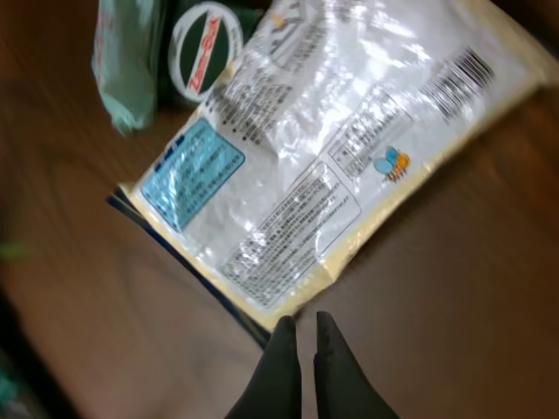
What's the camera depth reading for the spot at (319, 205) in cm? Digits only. 18.8
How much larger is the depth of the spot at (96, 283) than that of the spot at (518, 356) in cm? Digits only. 11.6
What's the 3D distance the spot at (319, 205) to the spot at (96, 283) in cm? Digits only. 21.1
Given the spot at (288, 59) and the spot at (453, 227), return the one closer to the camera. spot at (288, 59)
